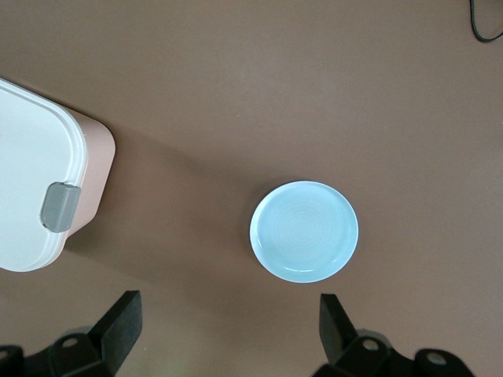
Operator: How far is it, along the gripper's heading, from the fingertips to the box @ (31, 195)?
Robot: 22.6 cm
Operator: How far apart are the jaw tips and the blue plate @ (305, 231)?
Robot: 38.7 cm
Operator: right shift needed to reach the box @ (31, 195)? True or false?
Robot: False
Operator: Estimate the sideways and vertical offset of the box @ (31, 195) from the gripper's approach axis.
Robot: Left 27.0 cm; up 2.6 cm
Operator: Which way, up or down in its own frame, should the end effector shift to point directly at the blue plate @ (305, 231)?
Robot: Down
